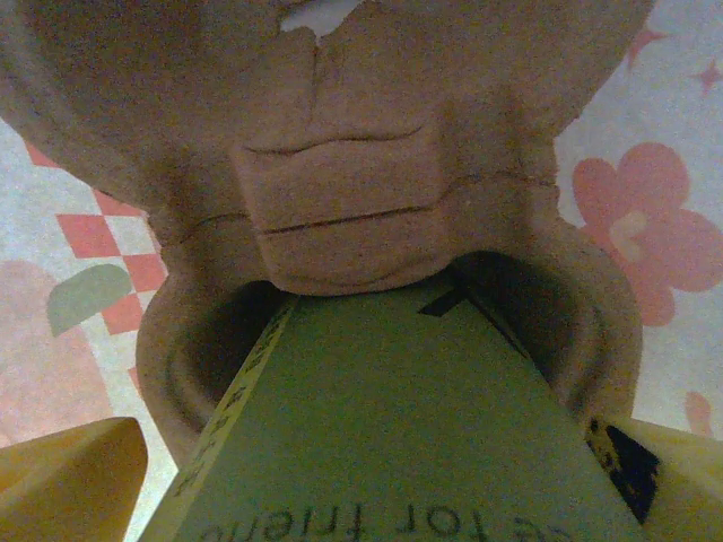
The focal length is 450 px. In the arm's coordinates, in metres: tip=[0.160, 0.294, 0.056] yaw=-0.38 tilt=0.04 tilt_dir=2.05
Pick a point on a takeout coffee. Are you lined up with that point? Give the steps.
Takeout coffee: at (384, 439)
Going straight down, the gripper lands at: (366, 324)
Offset right in the picture ≈ 0.004 m
Offset up in the picture ≈ 0.025 m (as if seen from straight overhead; perspective puts the point's pixel below the landing spot)
Picture right, in the arm's axes = (cos(yaw), sin(yaw)) = (cos(-0.38), sin(-0.38)) = (0.929, -0.371)
Picture up, in the arm's axes = (-sin(yaw), cos(yaw)) = (0.371, 0.929)
Move = offset right × picture right + offset up × picture up = 0.004 × (0.929, -0.371) + 0.025 × (0.371, 0.929) = (0.013, 0.022) m
Goal = tip + move = (0.160, 0.294) + (0.013, 0.022) = (0.173, 0.316) m
Length of the move = √(0.013² + 0.022²) = 0.026 m
Lined up (within 0.02 m)? 0.026 ≥ 0.02, so no
